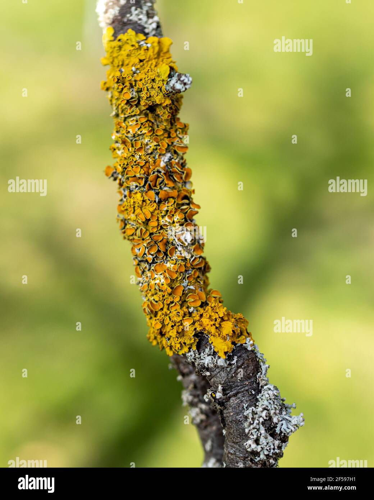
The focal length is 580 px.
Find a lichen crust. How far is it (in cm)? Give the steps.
Pixel: (161, 197)
Edge pixels: (129, 29), (194, 347)
Span in the image = √((194 - 129)² + (347 - 29)²) = 325 px
Actual span ≈ 6.3 cm
Distance = focal length × actual span / span in the image = 580 × 6.3 / 325 = 11.2 cm
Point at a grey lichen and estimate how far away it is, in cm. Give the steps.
Pixel: (269, 418)
Edge pixels: (250, 340), (273, 465)
Span in the image = √((273 - 250)² + (465 - 340)²) = 127 px
Actual span ≈ 2.3 cm
Distance = focal length × actual span / span in the image = 580 × 2.3 / 127 = 10.5 cm
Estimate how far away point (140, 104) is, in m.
0.11
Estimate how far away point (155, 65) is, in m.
0.11
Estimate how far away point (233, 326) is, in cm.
10.6
